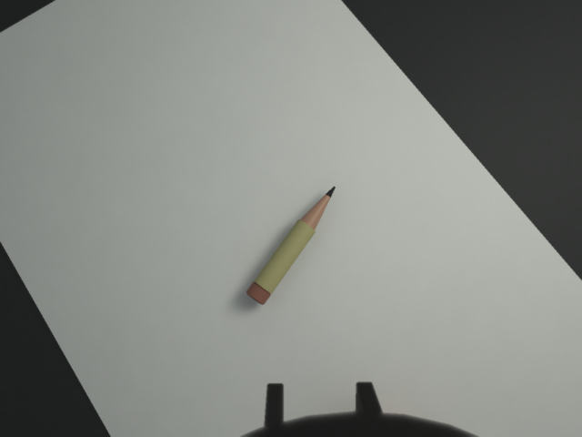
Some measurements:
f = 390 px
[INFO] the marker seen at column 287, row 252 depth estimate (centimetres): 27.8
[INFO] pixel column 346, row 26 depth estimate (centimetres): 33.2
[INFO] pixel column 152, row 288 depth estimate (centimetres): 29.0
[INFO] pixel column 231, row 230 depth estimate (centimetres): 29.8
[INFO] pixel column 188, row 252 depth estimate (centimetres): 29.5
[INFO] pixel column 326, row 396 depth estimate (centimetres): 27.4
